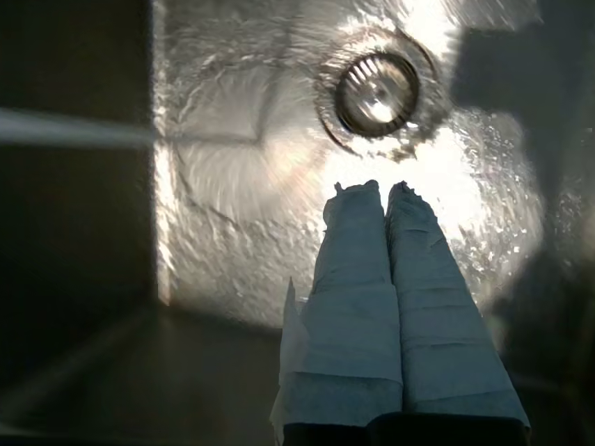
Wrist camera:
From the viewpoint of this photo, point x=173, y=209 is 52 cm away.
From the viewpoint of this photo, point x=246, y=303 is 51 cm away.
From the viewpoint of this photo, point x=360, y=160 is 45 cm away.
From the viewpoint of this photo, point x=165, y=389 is 41 cm away.
